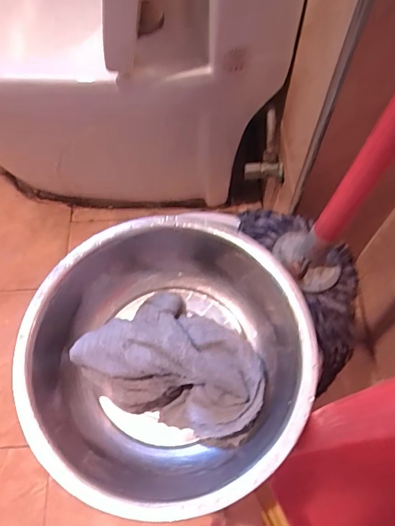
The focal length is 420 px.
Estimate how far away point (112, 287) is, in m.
0.388
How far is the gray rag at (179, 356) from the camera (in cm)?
43.1
